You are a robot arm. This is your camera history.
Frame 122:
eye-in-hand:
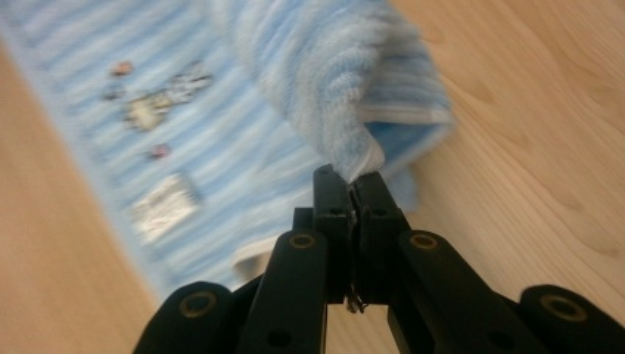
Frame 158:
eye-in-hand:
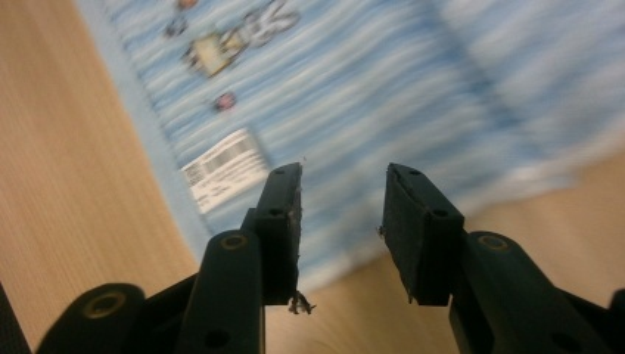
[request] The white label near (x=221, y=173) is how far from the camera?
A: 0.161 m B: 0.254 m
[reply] A: 0.161 m
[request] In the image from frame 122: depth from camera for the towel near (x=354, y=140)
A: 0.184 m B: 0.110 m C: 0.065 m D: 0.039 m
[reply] B: 0.110 m
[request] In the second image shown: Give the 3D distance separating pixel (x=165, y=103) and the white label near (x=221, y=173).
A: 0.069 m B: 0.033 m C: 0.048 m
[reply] C: 0.048 m
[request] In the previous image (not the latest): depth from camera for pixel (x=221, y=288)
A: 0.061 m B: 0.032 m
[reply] A: 0.061 m
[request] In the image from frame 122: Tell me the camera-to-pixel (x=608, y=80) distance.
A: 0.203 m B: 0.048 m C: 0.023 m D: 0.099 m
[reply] A: 0.203 m
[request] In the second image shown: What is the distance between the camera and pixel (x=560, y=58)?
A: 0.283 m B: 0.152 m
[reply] B: 0.152 m
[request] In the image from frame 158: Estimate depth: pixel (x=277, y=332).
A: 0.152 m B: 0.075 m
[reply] A: 0.152 m
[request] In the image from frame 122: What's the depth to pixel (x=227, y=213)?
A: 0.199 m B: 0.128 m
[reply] A: 0.199 m
